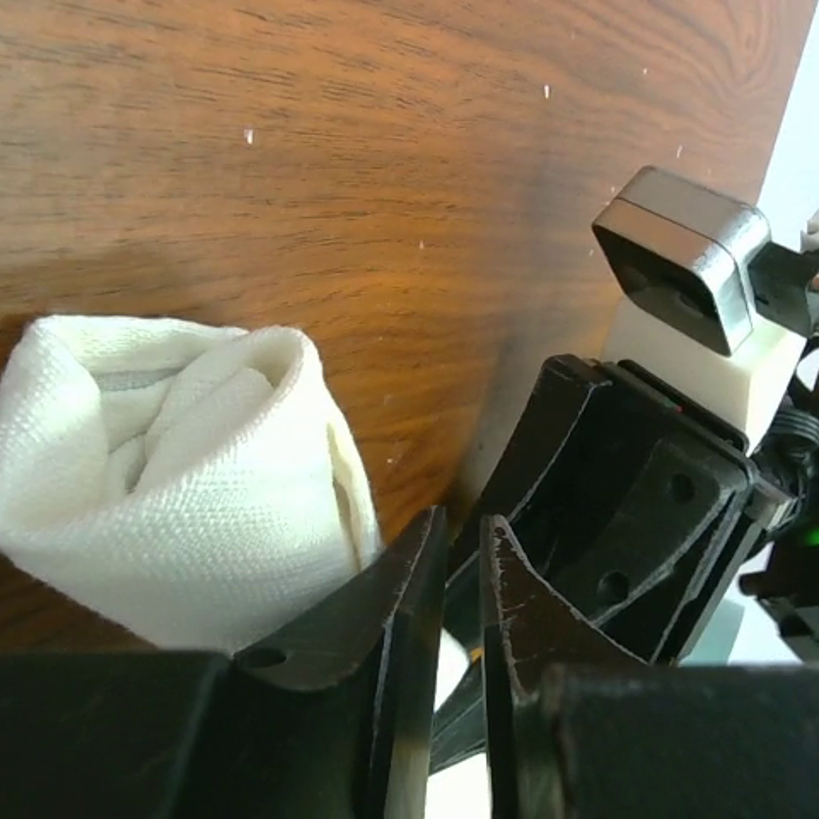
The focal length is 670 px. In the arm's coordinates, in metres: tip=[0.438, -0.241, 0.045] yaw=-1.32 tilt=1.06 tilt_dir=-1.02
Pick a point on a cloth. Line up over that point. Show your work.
Cloth: at (169, 470)
Where the gripper would land: (338, 473)
Error right in the picture ~ -0.054 m
Error up in the picture ~ 0.048 m
Picture right, in the arm's axes = (cos(yaw), sin(yaw)) = (cos(-1.32), sin(-1.32)) = (0.248, -0.969)
Picture up, in the arm's axes = (-sin(yaw), cos(yaw)) = (0.969, 0.248)
Move = error right * picture right + error up * picture up = -0.054 * (0.248, -0.969) + 0.048 * (0.969, 0.248) = (0.033, 0.064) m
Target = tip + move = (0.438, -0.241) + (0.033, 0.064) = (0.471, -0.177) m
Distance to move = sqrt(0.033**2 + 0.064**2) = 0.072 m
Lined up before the move (within 0.02 m)? 0.072 >= 0.02, so no
